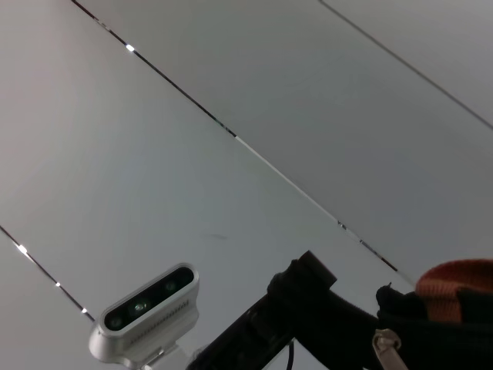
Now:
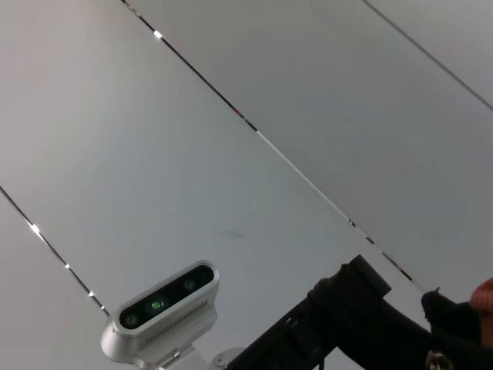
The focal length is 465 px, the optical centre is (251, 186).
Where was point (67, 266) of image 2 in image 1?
[57, 284]
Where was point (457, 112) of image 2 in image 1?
[422, 106]
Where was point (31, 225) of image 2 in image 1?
[18, 246]
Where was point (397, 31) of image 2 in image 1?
[360, 33]
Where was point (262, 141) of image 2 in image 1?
[242, 146]
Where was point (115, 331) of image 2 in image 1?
[100, 333]
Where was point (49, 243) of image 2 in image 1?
[37, 262]
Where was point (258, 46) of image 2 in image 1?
[231, 55]
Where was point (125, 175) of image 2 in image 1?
[108, 189]
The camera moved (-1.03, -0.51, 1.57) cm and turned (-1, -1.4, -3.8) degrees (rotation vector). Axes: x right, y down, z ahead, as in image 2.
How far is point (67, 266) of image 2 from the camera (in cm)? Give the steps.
In image 1: (57, 284)
Lens distortion: small
Corrected for the turn = (57, 284) rotated by (1, 1.4, 3.8) degrees = (65, 262)
Shift in y = 262 - 266 = -4 px, too small to triangulate
Depth by eye ≈ 77.6 cm
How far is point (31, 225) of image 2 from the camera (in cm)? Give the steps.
In image 1: (18, 246)
Lens distortion: small
Corrected for the turn = (18, 246) rotated by (1, 1.4, 3.8) degrees = (29, 222)
Shift in y = 222 - 225 = -3 px, too small to triangulate
Depth by eye ≈ 78.8 cm
